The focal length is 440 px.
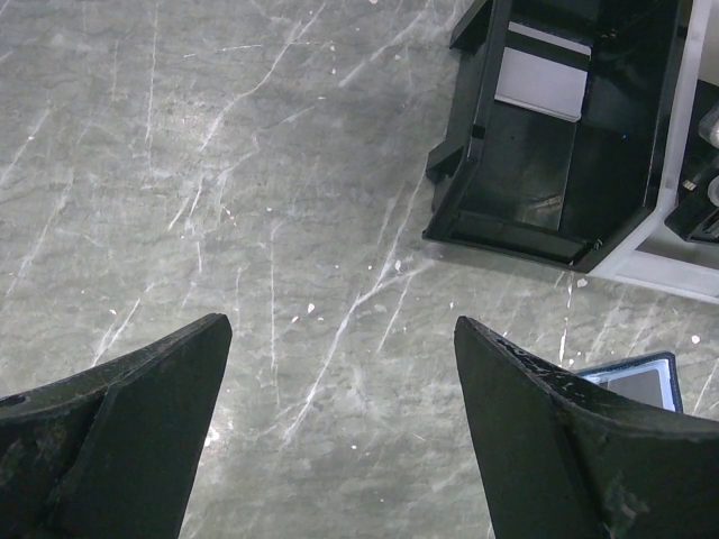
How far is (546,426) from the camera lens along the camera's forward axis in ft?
0.257

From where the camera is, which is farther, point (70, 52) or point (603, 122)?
point (603, 122)

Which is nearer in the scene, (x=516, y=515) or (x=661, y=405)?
(x=516, y=515)

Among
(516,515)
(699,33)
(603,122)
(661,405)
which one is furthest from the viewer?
(661,405)

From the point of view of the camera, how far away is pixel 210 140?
0.945 feet

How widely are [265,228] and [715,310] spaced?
1.183 feet

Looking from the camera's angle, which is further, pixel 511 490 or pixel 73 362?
pixel 73 362

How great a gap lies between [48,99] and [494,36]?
0.889ft

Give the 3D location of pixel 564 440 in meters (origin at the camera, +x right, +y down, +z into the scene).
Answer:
(0.034, 0.028, 0.072)

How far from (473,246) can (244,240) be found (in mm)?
151

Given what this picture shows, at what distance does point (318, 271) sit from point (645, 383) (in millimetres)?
259

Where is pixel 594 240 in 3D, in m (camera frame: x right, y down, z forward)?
(0.156, -0.021, 0.289)

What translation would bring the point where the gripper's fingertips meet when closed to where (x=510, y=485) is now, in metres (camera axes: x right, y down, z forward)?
(0.033, 0.029, -0.052)

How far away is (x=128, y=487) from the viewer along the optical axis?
0.286 ft

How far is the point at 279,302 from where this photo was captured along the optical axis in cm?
29.7

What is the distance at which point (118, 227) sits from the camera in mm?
280

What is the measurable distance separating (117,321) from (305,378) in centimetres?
12.7

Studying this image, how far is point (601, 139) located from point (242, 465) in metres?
0.334

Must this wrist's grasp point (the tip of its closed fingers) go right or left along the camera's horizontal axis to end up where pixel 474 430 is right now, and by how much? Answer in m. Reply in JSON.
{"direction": "right", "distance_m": 0.032}

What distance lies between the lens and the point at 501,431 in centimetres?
10.3

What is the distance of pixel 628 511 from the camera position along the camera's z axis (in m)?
0.059

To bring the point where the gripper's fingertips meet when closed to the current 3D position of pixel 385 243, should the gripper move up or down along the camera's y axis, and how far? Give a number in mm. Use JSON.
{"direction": "up", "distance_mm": 39}

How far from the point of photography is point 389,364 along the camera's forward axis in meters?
0.309

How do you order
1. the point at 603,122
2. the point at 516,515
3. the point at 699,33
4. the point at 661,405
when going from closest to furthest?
1. the point at 516,515
2. the point at 699,33
3. the point at 603,122
4. the point at 661,405

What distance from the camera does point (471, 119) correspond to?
9.59 inches

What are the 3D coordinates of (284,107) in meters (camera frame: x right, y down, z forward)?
(-0.050, -0.111, 0.296)

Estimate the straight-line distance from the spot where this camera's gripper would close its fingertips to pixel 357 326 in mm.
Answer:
157
